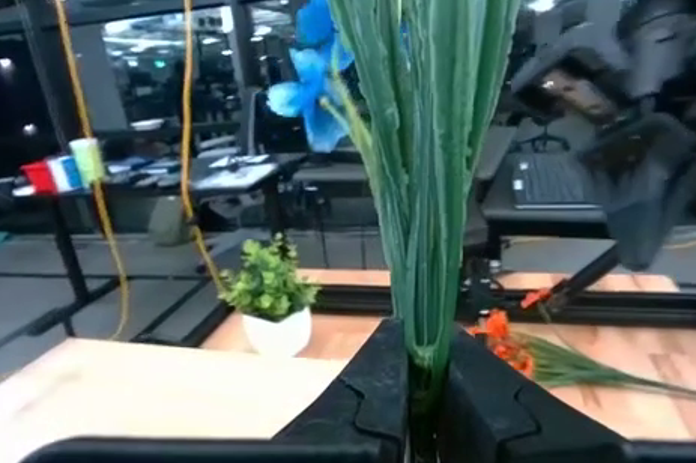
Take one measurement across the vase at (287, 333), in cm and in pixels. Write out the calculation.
Actual size ≈ 8.8 cm
Edges: (247, 337), (309, 331)
Apparent size = √((309 - 247)² + (337 - 331)²) = 62 px
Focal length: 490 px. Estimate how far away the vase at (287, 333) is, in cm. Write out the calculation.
Depth = focal length × actual size / apparent size = 490 × 8.8 / 62 = 69.5 cm
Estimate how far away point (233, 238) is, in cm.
329.0
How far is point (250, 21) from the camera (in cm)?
332.7
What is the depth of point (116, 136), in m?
3.566
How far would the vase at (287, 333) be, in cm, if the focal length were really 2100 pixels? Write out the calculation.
Depth = focal length × actual size / apparent size = 2100 × 8.8 / 62 = 298.1 cm
